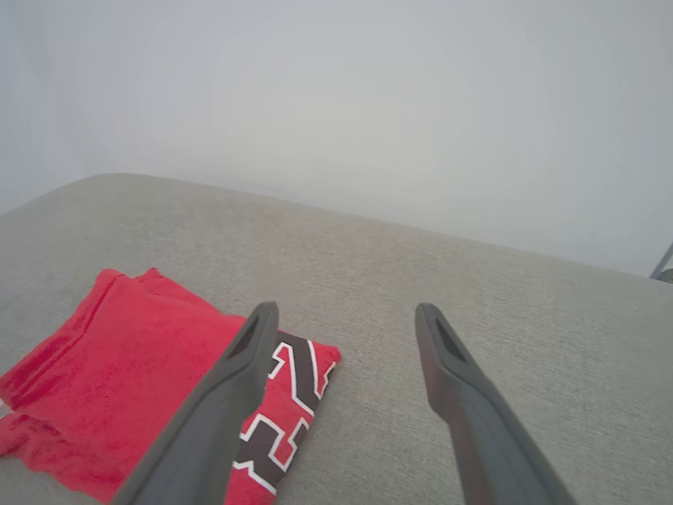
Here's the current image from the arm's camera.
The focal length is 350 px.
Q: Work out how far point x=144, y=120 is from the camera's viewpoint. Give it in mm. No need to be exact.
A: Around 751 millimeters.
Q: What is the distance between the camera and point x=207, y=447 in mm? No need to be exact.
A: The camera is 63 millimeters from point x=207, y=447.
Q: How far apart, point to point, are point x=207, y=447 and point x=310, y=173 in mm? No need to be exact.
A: About 621 millimeters.
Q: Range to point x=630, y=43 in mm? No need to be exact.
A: Point x=630, y=43 sits about 376 millimeters away.
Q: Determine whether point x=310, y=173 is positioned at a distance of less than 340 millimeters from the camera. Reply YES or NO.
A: NO
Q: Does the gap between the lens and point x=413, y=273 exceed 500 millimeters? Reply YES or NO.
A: NO
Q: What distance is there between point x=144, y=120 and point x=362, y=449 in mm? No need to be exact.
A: approx 804 millimeters
